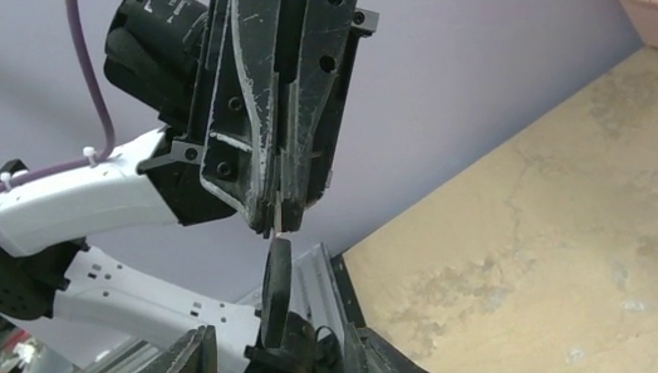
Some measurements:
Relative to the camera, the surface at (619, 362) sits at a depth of 47.7 centimeters.
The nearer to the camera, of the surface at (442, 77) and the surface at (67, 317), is the surface at (67, 317).
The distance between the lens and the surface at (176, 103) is 33.2 centimeters.
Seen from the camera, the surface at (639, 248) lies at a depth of 54.4 centimeters.
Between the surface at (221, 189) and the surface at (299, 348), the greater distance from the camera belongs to the surface at (299, 348).
